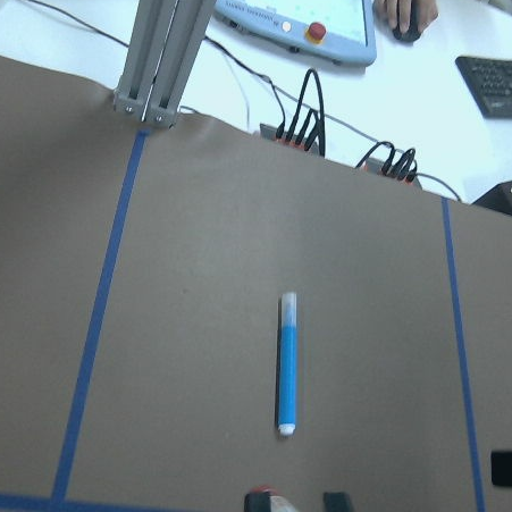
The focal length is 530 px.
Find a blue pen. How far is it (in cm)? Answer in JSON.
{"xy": [287, 341], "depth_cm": 51.1}
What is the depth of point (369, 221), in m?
0.639
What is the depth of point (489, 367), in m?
0.604
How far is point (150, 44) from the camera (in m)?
0.495
